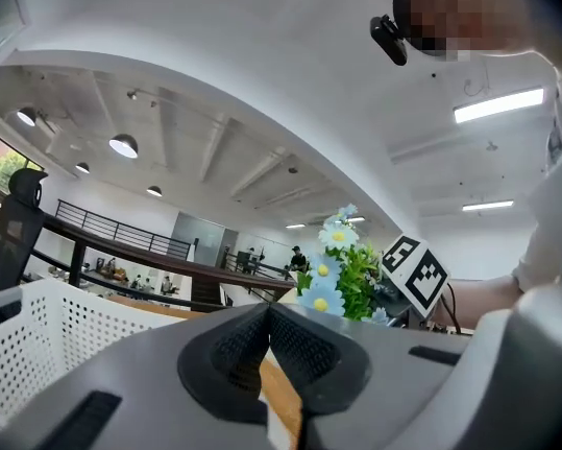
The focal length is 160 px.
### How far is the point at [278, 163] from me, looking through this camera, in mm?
3883 mm.

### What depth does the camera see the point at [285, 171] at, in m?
The point at [285, 171] sits about 4.204 m away.

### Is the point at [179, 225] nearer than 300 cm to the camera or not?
No

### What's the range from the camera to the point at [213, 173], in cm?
About 519.0 cm.

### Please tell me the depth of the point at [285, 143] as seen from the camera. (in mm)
The depth is 1337 mm.

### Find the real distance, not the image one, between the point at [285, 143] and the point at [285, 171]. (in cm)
My estimate is 295.8 cm.

